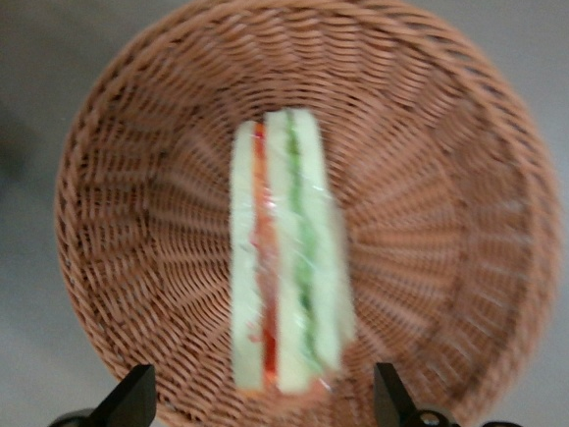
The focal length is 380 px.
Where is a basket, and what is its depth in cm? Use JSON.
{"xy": [462, 203], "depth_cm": 23.8}
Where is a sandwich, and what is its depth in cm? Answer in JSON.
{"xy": [288, 255], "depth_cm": 21.1}
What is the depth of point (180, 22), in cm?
19.6
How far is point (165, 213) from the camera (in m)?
0.260
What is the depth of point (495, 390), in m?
0.217
